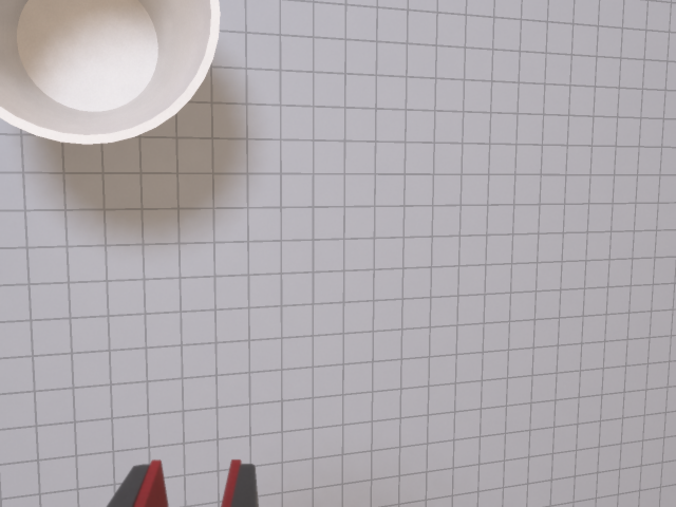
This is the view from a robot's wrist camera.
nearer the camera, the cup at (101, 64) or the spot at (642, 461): cup at (101, 64)
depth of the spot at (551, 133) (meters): 0.37
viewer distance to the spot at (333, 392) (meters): 0.35
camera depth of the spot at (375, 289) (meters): 0.35
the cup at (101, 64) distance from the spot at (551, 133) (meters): 0.23
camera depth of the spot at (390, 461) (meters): 0.36
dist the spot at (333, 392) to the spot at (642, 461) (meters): 0.21
